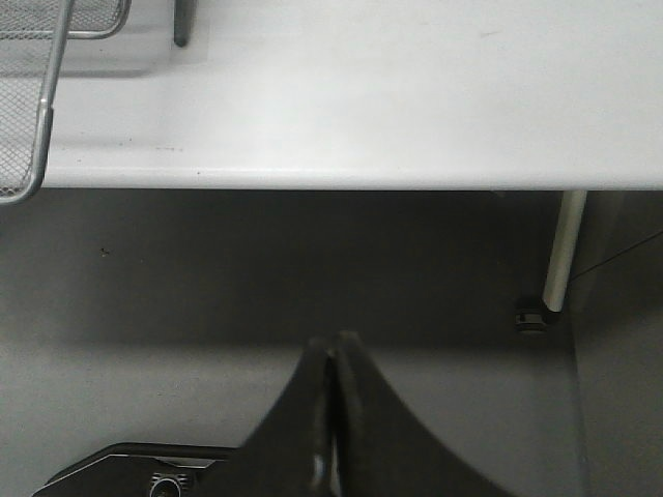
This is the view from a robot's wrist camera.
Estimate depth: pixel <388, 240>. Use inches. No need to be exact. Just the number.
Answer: 43
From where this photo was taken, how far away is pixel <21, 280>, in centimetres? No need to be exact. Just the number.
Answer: 111
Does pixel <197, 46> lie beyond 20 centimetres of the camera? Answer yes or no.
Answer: yes
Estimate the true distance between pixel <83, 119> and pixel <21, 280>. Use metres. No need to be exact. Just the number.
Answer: 0.88
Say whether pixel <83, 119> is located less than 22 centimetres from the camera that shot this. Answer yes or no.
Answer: no
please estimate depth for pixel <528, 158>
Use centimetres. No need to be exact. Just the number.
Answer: 38
